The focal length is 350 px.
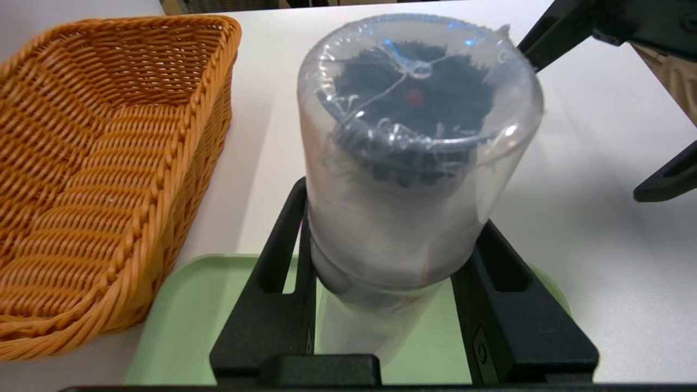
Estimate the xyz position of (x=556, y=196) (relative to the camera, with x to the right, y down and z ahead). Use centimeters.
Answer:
(16.6, -0.2, 27.8)

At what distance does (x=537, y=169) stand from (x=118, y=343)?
343 millimetres

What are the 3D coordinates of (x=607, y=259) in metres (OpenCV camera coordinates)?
(0.182, 0.043, 0.243)

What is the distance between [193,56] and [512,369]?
359 millimetres

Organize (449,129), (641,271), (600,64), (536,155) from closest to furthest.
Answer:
1. (449,129)
2. (641,271)
3. (536,155)
4. (600,64)

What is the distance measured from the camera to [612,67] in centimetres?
37.0

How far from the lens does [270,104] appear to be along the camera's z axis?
1.244ft

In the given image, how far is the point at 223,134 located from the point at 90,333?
21.5 cm

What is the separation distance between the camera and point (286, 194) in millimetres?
302

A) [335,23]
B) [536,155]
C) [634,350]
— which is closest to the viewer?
[634,350]

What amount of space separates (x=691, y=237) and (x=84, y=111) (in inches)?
20.45

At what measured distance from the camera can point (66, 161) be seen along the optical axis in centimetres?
31.1

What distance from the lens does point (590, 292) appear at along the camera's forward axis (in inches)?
9.10

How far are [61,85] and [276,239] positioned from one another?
342 millimetres

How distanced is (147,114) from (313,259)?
330mm

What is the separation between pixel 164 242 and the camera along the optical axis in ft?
0.78

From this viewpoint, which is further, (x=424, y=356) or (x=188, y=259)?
(x=188, y=259)

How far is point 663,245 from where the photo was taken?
0.808ft

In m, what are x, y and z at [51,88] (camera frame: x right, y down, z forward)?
(-0.265, -0.098, 0.311)

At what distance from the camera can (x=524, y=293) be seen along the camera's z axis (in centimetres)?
8.8

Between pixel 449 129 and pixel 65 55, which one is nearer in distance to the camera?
pixel 449 129

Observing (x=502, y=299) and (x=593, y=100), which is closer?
(x=502, y=299)

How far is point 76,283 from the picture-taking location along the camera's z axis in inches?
9.64
